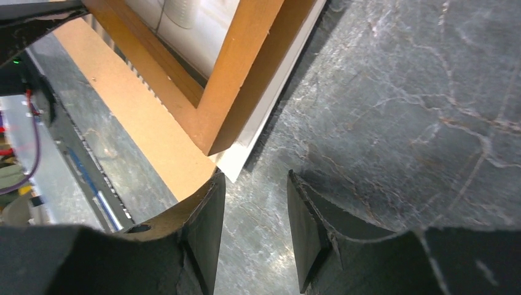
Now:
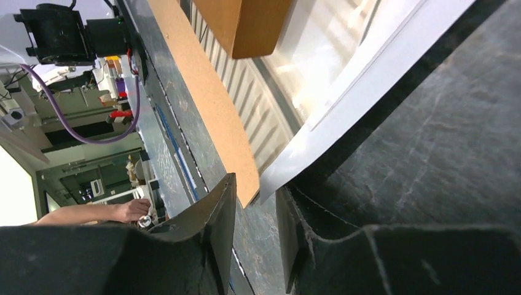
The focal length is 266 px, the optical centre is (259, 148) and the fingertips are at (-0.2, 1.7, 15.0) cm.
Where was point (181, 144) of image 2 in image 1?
[103, 188]
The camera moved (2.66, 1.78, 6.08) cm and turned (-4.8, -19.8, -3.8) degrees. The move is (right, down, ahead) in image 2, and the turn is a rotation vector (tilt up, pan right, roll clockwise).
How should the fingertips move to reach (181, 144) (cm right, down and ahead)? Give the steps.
Match in image 1: (103, 188)
Lens distortion: small
Corrected for the turn = (103, 188) rotated by (4.8, 19.8, 3.8) degrees = (209, 156)
Shift in x = 209 − 181 = 28 px
Pixels from centre = 209 − 259 = -50 px
Depth = (focal length × move right − pixels from centre × move ahead) / shift = (266 × 2.66 − (-50) × 6.08) / 28 = (707.56 − (-304)) / 28 = 1011.56 / 28 = 36.1 cm
Right of the camera = (x − centre x) × depth / focal length = (181 − 259) × 36.1 / 266 = -10.6 cm
Down from the camera = (y − centre y) × depth / focal length = (144 − 148) × 36.1 / 266 = -0.5 cm
From the fingertips = (right, down, depth) − fingertips = (-10.6, -0.5, 36.1) − (-0.2, 1.7, 15.0) = (-10.4, -2.2, 21.1) cm
Between the fingers? no
